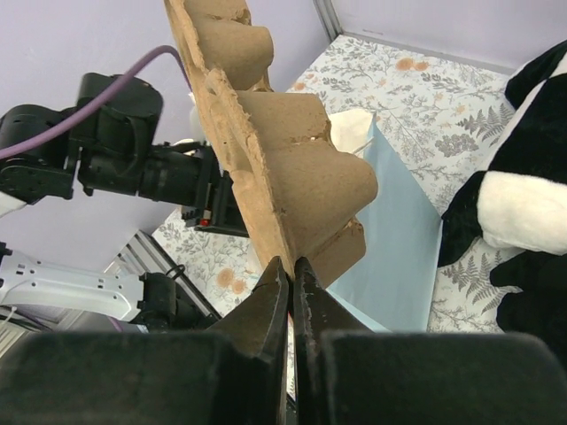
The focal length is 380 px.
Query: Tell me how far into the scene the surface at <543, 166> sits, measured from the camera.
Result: 17.0 in
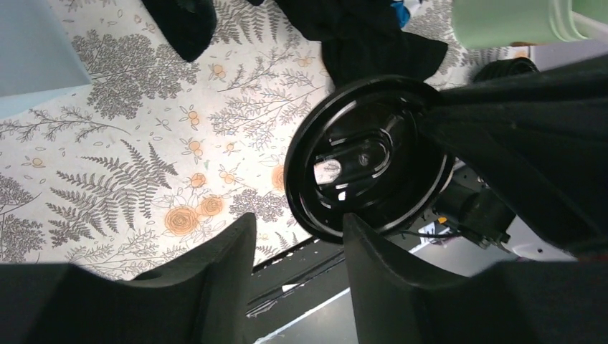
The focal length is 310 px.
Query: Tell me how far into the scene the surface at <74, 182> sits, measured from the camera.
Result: 13.2 in
